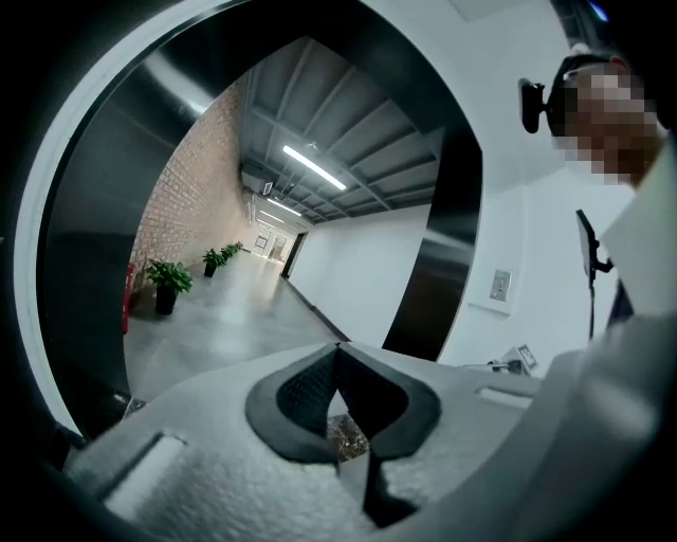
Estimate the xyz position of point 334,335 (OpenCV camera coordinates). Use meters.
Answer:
(-0.046, 1.373, 3.110)

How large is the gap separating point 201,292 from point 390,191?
12.614 feet

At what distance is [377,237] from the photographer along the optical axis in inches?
125.72

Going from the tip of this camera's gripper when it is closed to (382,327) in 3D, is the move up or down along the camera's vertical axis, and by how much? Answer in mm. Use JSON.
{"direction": "down", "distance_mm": 870}

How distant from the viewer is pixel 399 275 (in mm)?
2457

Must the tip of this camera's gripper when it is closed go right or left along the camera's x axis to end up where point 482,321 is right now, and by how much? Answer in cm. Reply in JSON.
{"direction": "right", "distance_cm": 119.1}

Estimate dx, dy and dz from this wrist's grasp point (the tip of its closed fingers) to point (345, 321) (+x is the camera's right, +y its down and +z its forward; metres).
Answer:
(0.153, 0.981, 2.879)

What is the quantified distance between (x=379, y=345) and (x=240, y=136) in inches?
164.12

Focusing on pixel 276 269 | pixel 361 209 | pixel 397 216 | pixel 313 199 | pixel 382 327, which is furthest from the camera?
pixel 276 269

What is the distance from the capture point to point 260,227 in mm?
5234

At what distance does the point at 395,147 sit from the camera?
1.763 m

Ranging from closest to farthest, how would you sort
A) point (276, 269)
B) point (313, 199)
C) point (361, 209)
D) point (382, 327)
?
1. point (382, 327)
2. point (361, 209)
3. point (313, 199)
4. point (276, 269)

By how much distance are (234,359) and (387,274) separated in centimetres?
244.3

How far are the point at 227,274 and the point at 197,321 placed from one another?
2.733 m

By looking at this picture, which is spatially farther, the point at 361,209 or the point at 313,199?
the point at 313,199

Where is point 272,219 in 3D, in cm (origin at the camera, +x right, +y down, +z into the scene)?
(-226.9, -169.0, 527.7)

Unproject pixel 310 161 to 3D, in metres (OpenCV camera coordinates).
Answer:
(-0.406, -1.628, 2.172)

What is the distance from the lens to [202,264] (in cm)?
344.2

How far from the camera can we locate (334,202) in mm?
4044

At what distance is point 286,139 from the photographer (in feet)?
7.280

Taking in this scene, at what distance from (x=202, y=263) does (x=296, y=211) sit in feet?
10.927

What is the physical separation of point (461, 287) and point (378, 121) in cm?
194.4

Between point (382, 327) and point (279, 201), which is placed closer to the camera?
point (382, 327)

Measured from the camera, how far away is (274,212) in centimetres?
521.1

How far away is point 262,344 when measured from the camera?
70.77 inches

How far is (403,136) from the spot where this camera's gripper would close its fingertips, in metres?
2.302

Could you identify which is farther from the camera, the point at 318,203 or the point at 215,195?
the point at 318,203
